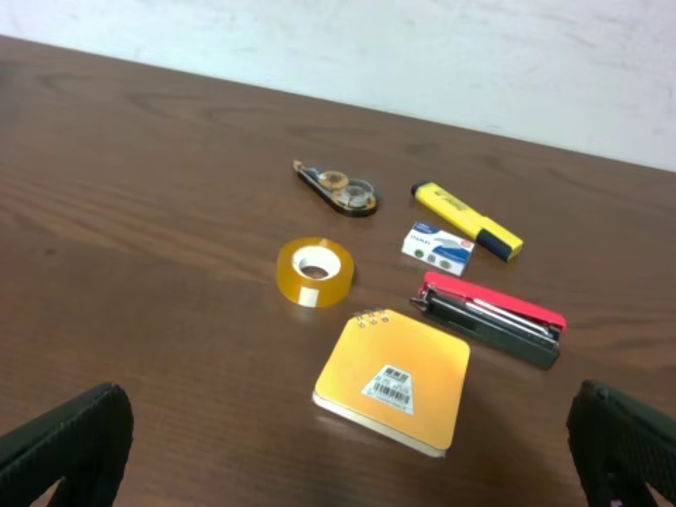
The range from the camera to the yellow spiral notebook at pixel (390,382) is 26.6 cm.
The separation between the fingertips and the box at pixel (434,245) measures 28.5 cm.
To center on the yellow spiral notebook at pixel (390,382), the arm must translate right.
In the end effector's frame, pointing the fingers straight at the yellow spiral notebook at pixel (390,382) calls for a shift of 2.7 cm right and 10.8 cm down.
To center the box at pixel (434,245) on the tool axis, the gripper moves 7.1 cm right and 7.7 cm down.
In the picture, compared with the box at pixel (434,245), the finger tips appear lower.
